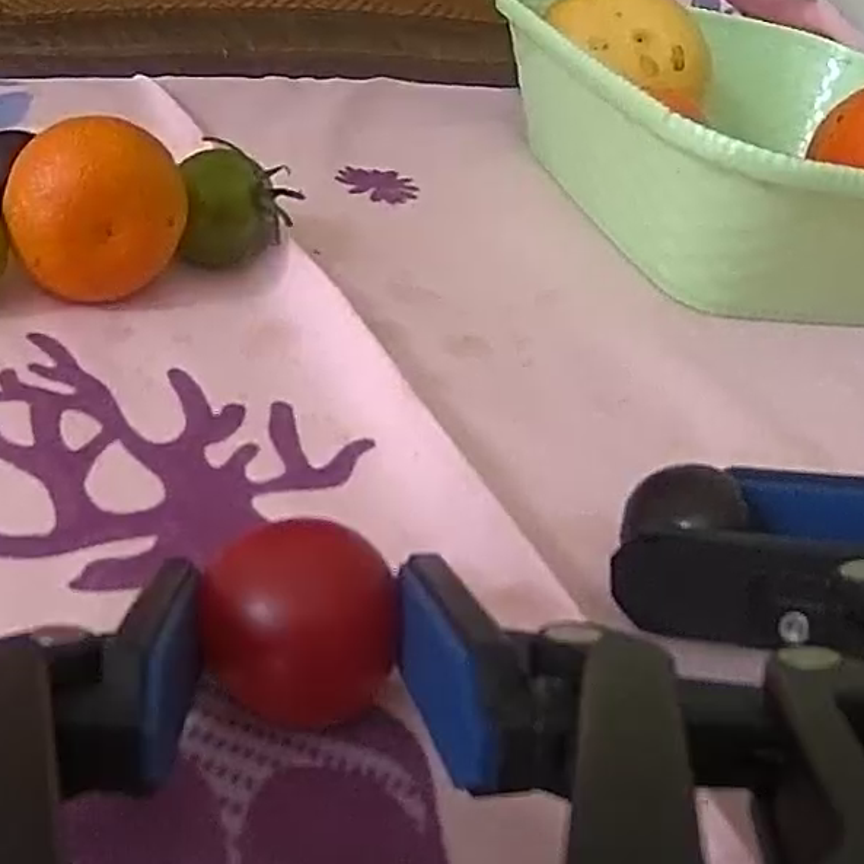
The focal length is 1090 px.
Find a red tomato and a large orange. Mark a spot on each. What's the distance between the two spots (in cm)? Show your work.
Red tomato: pixel (300, 617), depth ~ 13.9 cm
Large orange: pixel (98, 203), depth ~ 22.1 cm
Offset in the image plane ~ 7.7 cm
Depth offset = 22.1 - 13.9 = 8.2 cm
Straight-line distance = sqrt(offset in the image plane**2 + depth offset**2) = sqrt(7.7**2 + 8.2**2) = 11.2 cm
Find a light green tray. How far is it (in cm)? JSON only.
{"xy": [721, 216], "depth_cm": 26.0}
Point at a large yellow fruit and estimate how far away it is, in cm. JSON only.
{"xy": [640, 31], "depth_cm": 33.5}
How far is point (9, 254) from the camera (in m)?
0.247
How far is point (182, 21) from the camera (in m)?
0.413
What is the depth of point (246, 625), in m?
0.141
